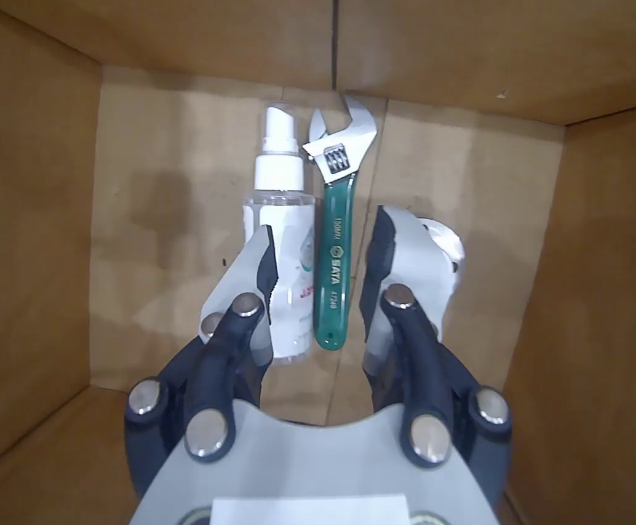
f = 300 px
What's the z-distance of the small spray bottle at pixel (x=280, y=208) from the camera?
Roughly 15.0cm.

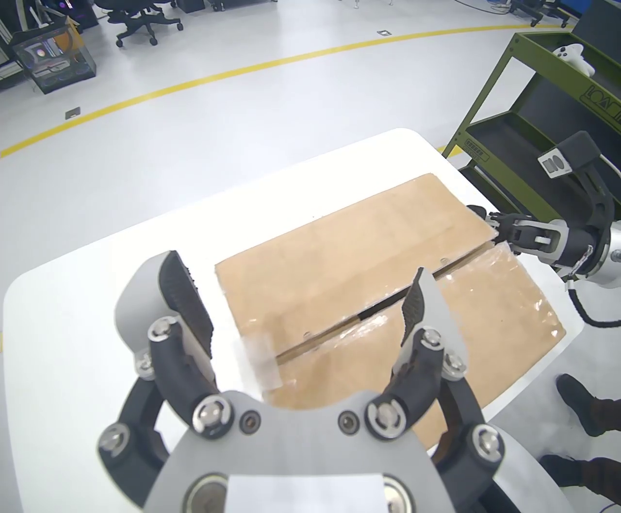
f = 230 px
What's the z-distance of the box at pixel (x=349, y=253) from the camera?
Roughly 25.4cm.

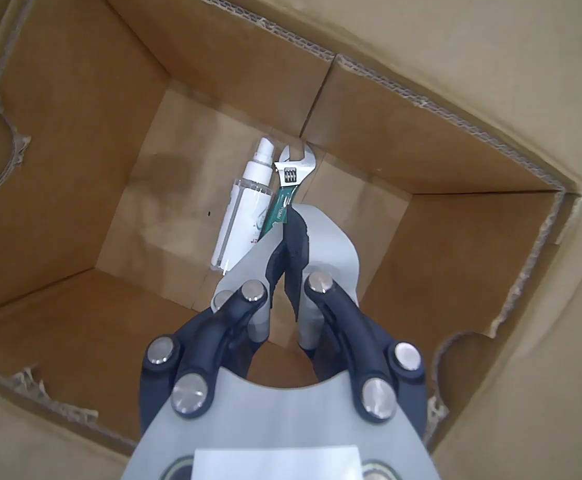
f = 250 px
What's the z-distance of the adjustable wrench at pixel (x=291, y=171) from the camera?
Roughly 25.3cm.

